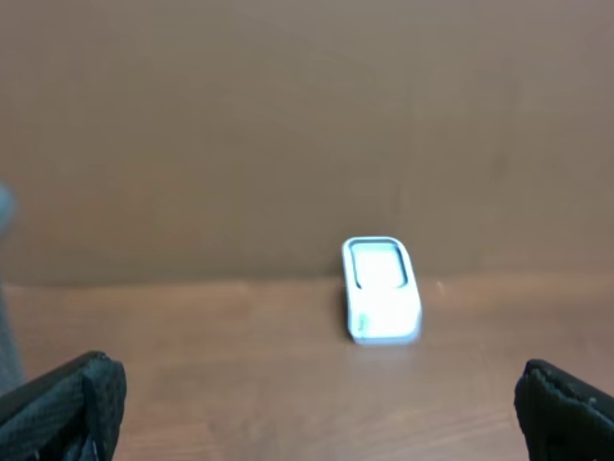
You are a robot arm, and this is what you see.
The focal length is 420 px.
The camera sees the spot at (68, 428) at a depth of 8.1 centimeters.
In camera coordinates, the spot at (339, 438) has a depth of 42.7 centimeters.
In camera coordinates, the spot at (383, 85) has a depth of 52.8 centimeters.
Relative to the camera, the spot at (166, 118) sits at a depth of 54.9 centimeters.
The spot at (100, 246) has a depth from the camera of 64.3 centimeters.
